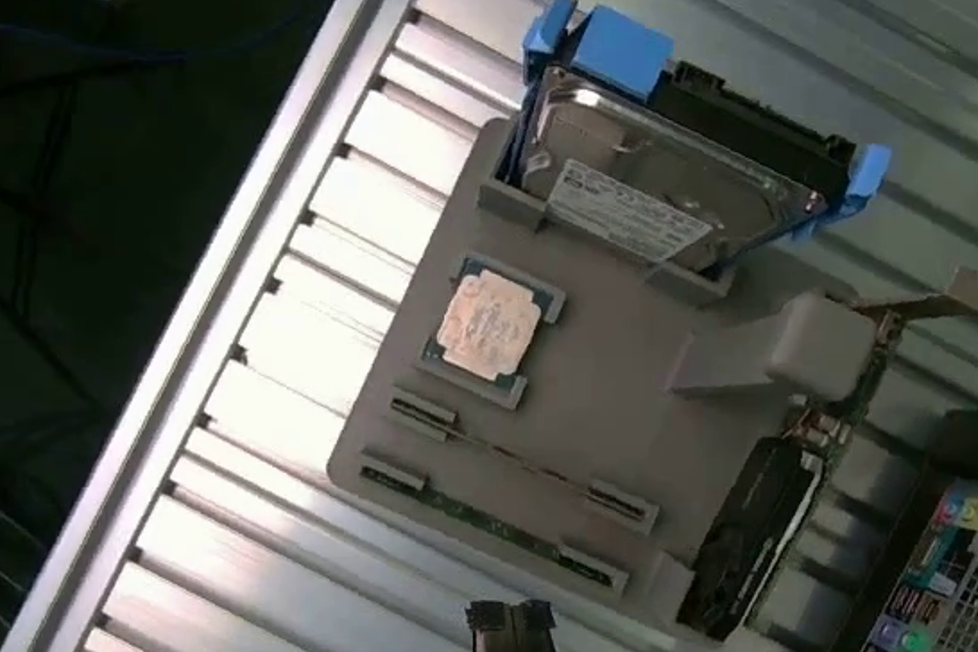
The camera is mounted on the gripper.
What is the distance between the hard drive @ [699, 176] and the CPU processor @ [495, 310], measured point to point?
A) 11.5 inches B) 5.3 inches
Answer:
B
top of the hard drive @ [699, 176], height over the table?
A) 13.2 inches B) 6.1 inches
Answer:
B
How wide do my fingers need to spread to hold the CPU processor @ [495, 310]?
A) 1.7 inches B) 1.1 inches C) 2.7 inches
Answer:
A
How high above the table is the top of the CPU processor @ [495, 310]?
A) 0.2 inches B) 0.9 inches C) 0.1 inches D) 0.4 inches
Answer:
B
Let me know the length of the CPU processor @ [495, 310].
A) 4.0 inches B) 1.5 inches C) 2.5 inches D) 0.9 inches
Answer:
C
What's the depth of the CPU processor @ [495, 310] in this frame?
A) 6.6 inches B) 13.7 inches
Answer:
B
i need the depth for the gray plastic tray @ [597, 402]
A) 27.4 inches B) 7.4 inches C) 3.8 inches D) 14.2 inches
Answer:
D
